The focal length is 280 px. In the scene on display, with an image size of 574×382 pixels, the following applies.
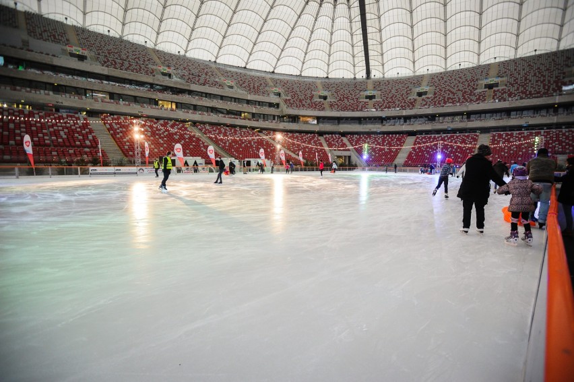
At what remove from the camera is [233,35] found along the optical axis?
4512 centimetres

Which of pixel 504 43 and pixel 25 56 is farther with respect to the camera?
pixel 504 43

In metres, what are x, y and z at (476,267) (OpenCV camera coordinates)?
(2.36, 0.95, 3.52)

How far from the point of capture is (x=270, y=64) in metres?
53.5

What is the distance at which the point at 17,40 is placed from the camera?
109ft

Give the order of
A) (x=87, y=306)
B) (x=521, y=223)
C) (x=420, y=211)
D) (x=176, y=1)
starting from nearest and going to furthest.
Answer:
(x=87, y=306)
(x=521, y=223)
(x=420, y=211)
(x=176, y=1)

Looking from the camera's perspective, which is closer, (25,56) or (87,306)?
(87,306)

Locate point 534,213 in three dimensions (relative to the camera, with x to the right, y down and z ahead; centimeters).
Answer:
(573, 53, 655)

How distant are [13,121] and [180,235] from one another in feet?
106

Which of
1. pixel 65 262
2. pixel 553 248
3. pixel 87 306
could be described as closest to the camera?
pixel 553 248

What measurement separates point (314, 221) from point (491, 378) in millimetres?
4546

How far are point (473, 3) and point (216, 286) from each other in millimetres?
50912

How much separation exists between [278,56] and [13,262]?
54698 millimetres

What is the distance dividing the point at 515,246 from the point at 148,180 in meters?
19.5

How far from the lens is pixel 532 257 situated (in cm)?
392

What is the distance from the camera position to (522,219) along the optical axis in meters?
4.84

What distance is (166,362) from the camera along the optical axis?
179 cm

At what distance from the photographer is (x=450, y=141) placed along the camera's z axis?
4478 centimetres

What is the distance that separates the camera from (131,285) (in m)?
2.85

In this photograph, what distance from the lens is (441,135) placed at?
47281 mm

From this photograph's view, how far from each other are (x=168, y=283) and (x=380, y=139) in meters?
53.3

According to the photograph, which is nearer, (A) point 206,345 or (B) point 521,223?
(A) point 206,345

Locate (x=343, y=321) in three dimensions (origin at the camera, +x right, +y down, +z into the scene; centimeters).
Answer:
(46, 104, 226)
